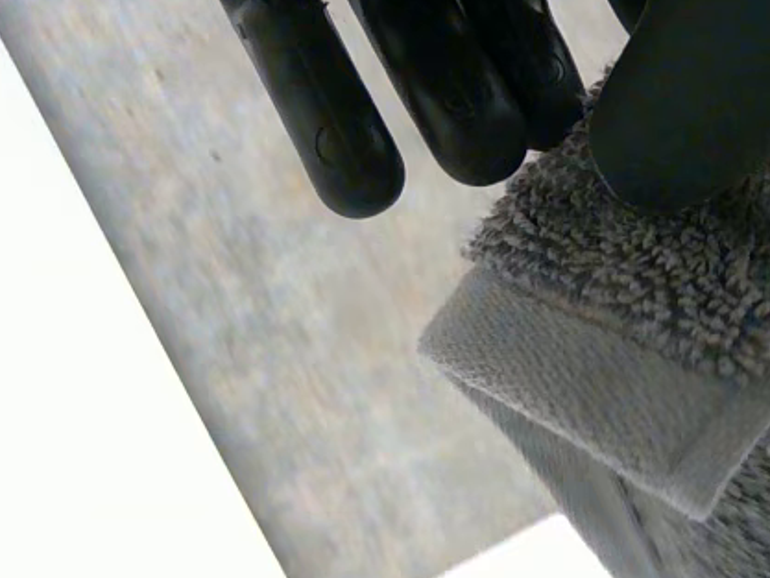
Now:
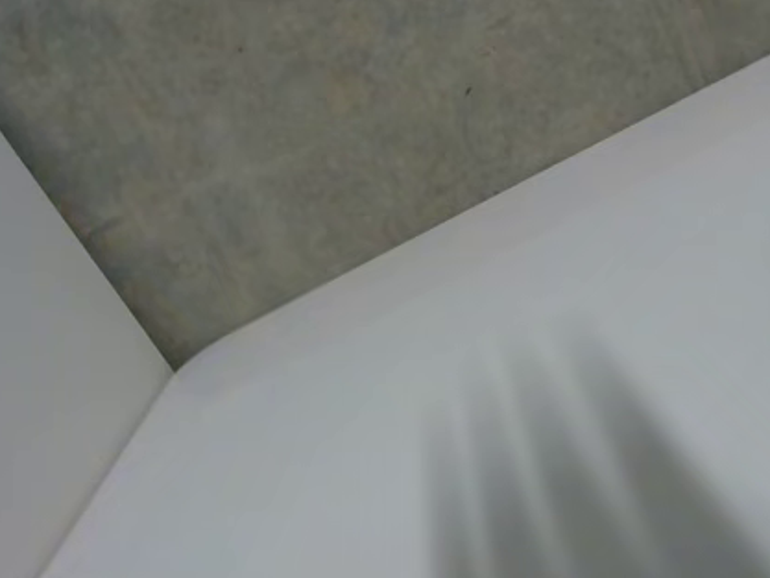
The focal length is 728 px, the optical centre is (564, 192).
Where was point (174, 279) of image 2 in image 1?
[334, 558]
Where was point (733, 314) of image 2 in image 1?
out of view
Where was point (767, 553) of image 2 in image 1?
out of view
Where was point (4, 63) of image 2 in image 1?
[214, 367]
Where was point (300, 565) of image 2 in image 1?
out of view
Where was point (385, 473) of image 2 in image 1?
out of view
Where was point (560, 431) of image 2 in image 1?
out of view
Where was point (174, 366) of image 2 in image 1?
out of view
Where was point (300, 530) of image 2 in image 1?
out of view
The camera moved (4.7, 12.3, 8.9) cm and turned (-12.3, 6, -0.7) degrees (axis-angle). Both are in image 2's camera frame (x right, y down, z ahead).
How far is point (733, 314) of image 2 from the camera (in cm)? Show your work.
Match in image 1: out of view, so can't triangulate
Estimated depth ≈ 32.5 cm
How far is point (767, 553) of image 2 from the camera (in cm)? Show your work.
Match in image 1: out of view, so can't triangulate
Estimated depth ≈ 20.1 cm
